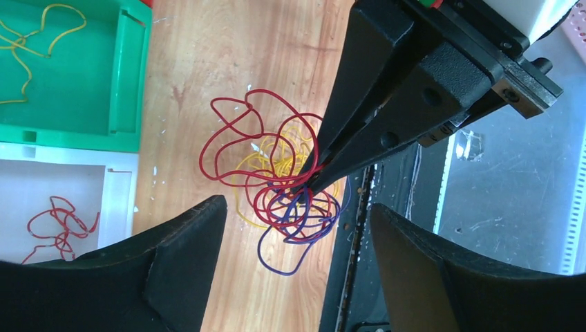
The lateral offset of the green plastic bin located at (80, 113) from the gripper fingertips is 190 millimetres left.
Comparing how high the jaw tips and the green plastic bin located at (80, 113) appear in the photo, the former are lower.
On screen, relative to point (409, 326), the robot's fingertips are higher.
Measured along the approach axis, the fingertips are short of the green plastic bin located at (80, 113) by 115 millimetres.
